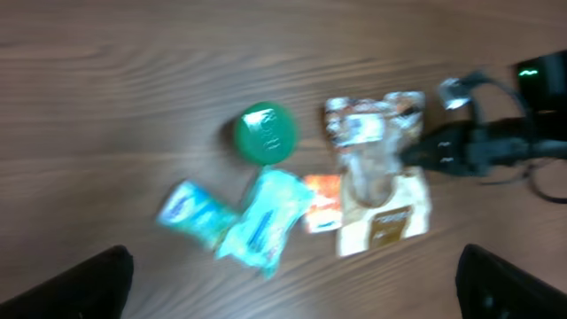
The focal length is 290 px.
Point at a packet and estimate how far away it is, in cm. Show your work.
Position in the image: (278, 199)
Opposite edges: (244, 264), (290, 175)
Size in pixels = sqrt((290 - 244)**2 + (264 - 175)**2) = 100 px
Physical size ~ 12.3 cm
Depth = focal length * physical size / size in pixels = 290 * 12.3 / 100 = 35.7 cm
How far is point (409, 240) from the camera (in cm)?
45.8
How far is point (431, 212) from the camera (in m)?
0.474
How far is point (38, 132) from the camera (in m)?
0.299
